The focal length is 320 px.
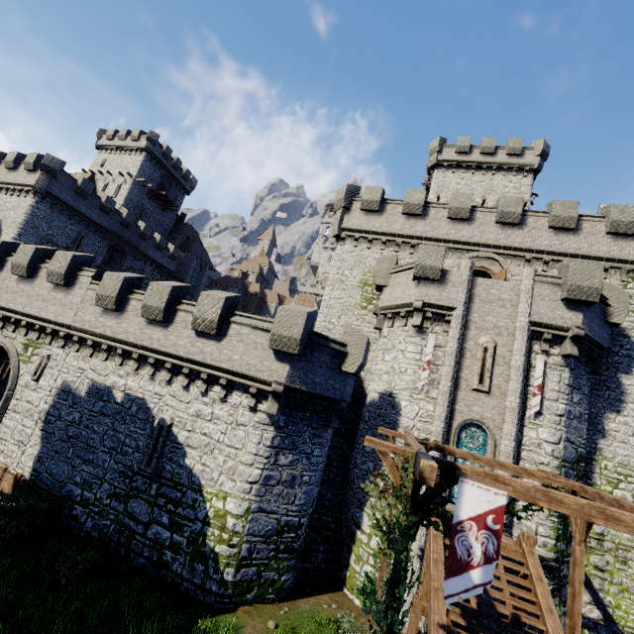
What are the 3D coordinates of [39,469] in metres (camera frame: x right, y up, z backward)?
(-13.30, -7.28, -15.17)

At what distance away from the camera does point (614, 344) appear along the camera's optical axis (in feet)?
57.8

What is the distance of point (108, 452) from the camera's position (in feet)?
47.9

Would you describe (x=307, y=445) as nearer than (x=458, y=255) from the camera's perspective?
Yes

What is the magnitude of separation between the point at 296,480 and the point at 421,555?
6.21 metres

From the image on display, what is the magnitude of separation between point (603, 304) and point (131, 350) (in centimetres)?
2386

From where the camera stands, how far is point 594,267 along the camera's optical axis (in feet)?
48.6

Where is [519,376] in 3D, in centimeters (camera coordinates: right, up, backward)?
(940, -278, -1470)

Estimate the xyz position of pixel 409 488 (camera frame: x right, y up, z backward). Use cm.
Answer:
(188, -348, -642)

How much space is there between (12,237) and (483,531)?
4194cm

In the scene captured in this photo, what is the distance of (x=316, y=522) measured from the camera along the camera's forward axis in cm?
1595

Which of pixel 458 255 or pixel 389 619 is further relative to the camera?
pixel 458 255

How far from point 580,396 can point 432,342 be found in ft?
24.1

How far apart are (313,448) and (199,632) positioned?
22.9 feet

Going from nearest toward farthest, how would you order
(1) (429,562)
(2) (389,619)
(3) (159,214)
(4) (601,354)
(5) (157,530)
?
(2) (389,619), (1) (429,562), (5) (157,530), (4) (601,354), (3) (159,214)

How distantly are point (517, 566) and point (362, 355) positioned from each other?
8.82 m

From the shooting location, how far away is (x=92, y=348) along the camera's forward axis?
16328mm

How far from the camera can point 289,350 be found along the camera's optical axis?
13016mm

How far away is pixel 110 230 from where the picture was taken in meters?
38.4

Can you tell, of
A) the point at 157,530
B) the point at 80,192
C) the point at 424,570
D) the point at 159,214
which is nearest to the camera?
the point at 424,570

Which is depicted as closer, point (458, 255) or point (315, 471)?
point (315, 471)

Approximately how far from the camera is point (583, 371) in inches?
620

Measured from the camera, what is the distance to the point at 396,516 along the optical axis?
6375 mm
